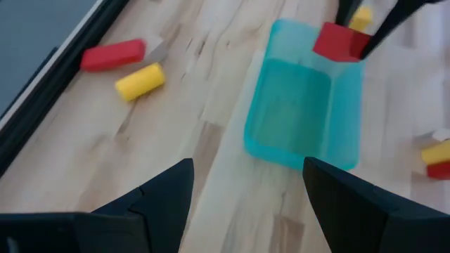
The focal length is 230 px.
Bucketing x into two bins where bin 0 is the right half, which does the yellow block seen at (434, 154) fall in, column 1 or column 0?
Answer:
column 0
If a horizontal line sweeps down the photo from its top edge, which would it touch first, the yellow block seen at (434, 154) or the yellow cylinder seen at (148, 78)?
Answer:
the yellow cylinder
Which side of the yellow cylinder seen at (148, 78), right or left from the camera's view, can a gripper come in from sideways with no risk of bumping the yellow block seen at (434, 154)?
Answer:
left
